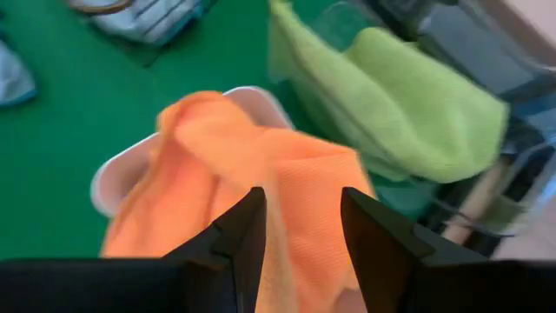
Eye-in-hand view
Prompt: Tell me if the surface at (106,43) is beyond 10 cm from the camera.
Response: Yes

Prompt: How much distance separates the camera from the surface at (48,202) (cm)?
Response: 24.7

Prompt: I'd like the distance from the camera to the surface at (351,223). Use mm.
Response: 93

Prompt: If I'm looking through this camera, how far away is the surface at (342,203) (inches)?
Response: 4.1

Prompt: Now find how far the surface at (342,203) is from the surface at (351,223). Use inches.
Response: 0.5

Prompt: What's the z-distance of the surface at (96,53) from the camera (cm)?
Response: 27.5

